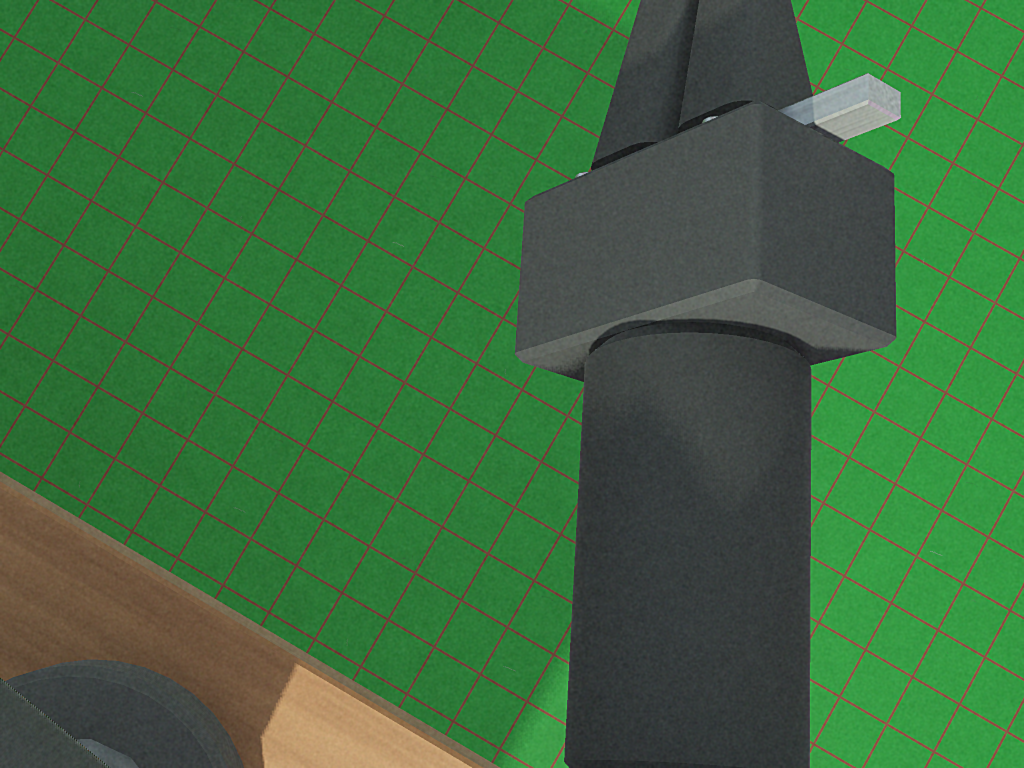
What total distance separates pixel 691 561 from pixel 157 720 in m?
0.379

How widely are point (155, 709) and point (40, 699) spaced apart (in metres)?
0.045

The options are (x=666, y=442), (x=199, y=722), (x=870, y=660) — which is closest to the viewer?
(x=666, y=442)

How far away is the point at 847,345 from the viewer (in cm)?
26.6

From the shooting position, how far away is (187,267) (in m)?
1.542

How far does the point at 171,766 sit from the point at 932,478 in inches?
43.71

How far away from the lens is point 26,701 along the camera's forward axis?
51.0 cm

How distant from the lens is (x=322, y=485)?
151.9cm

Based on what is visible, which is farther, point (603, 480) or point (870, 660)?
point (870, 660)

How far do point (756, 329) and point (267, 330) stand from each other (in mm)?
1310

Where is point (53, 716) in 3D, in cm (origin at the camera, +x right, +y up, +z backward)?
(-17.7, -12.8, -57.0)

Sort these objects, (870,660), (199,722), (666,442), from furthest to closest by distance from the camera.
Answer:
(870,660)
(199,722)
(666,442)

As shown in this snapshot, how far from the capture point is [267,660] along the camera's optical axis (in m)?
0.607

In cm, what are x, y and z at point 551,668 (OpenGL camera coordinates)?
(4.0, -28.9, -150.1)

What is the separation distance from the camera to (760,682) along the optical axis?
0.241 metres

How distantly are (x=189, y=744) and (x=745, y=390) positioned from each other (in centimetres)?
38.1

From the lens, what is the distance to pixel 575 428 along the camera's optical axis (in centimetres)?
152.6

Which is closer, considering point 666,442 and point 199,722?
point 666,442

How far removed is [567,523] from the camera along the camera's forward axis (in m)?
1.516

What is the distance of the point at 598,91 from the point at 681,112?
131.0cm

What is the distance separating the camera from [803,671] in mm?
249

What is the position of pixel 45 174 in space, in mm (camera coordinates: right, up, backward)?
(-490, 220, -1552)
